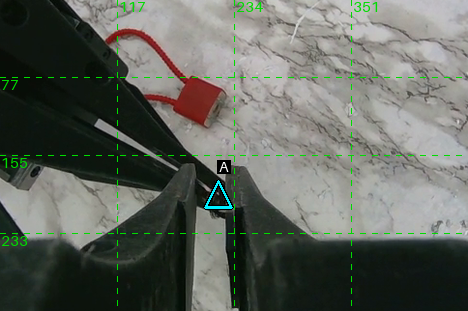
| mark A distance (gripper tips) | 1.7 centimetres. |
